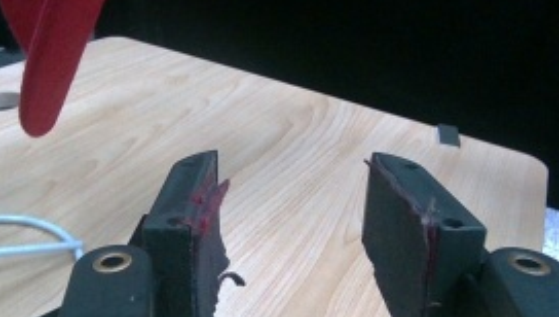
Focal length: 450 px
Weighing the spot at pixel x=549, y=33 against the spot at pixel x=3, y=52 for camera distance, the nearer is the spot at pixel x=549, y=33.
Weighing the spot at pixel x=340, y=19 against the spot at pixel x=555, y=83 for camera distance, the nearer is the spot at pixel x=555, y=83.
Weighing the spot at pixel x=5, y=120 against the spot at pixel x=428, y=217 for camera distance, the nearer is the spot at pixel x=428, y=217.
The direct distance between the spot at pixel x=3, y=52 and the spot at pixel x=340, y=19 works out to seventy-two inches.
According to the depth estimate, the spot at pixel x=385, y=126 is twenty inches from the camera.
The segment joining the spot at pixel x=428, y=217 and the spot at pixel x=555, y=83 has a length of forty-eight inches.
